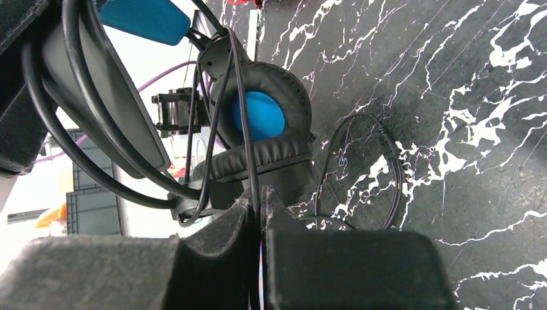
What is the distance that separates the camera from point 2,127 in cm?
13.4

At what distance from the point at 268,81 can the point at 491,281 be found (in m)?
0.238

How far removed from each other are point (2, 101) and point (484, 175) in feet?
0.996

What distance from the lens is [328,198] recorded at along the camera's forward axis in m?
0.358

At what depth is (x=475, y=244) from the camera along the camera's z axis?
0.218m

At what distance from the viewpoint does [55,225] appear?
6.862 ft

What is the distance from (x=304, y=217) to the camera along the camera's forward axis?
1.321 ft

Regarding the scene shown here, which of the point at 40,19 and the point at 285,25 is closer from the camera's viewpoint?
the point at 40,19

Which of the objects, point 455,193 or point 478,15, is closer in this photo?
point 478,15

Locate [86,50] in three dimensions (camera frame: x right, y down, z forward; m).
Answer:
(-0.090, -0.052, 0.133)

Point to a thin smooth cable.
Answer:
[389, 143]

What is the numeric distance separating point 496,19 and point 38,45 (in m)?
0.280

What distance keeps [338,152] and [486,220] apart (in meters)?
0.160

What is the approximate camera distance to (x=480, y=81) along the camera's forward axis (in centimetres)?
20.5

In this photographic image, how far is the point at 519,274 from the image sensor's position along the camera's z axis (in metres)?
0.196

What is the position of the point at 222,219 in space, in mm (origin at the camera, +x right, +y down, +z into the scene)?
(-17, 21, 95)

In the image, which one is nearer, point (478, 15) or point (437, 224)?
point (478, 15)

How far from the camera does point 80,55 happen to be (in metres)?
0.128
